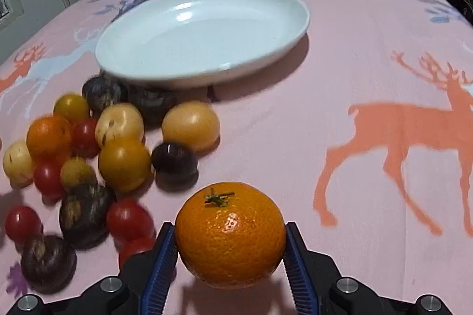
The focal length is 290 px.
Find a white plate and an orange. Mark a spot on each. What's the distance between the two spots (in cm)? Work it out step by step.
White plate: at (198, 35), depth ≈ 34.3 cm
Orange: at (230, 231), depth ≈ 9.9 cm
Offset in the image plane ≈ 18.3 cm
Depth offset = 34.3 - 9.9 = 24.4 cm
Straight-line distance = sqrt(offset in the image plane^2 + depth offset^2) = sqrt(18.3^2 + 24.4^2) = 30.5 cm
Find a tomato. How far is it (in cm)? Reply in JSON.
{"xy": [22, 221], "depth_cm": 16.8}
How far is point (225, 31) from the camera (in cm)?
34.2
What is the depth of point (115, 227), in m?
0.159
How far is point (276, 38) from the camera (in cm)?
31.5
